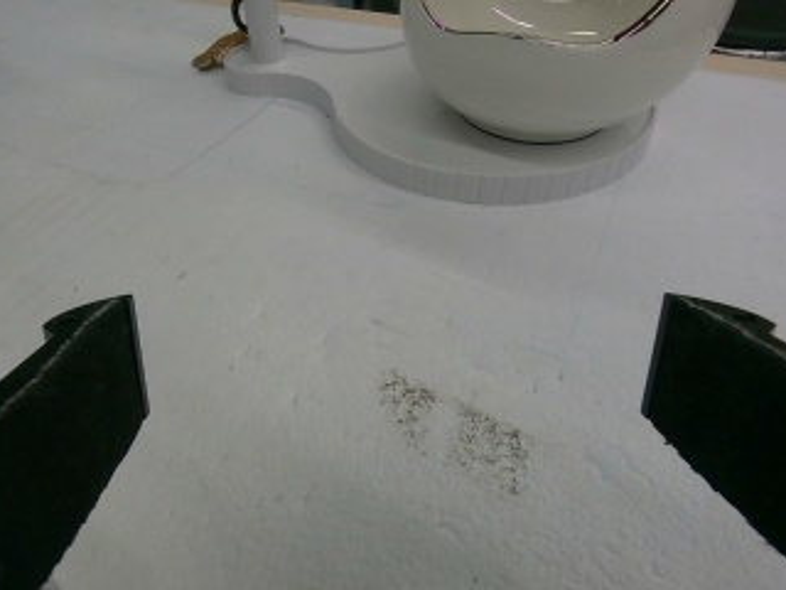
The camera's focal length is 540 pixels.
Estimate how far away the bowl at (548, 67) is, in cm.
21.8
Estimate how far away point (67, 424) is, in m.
0.069
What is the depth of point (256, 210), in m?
0.251
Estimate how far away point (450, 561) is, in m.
0.138
